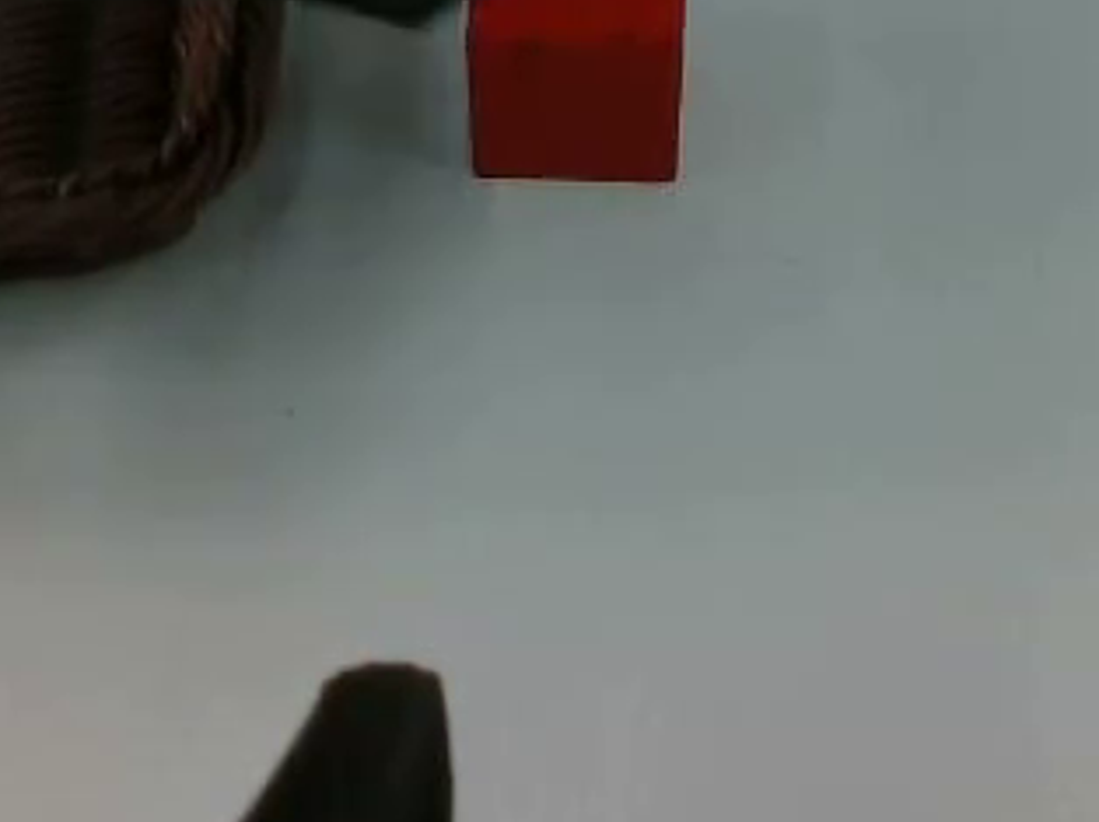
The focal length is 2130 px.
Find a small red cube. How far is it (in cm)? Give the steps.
Pixel: (582, 19)
Edge pixels: (470, 40), (680, 40)
Size in the image = 680 − 470 = 210 px
Actual size ≈ 4.6 cm
Depth = focal length × actual size / size in the image = 2130 × 4.6 / 210 = 46.7 cm
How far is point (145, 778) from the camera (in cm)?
41.2
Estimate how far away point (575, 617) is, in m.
0.433
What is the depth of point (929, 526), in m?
0.445
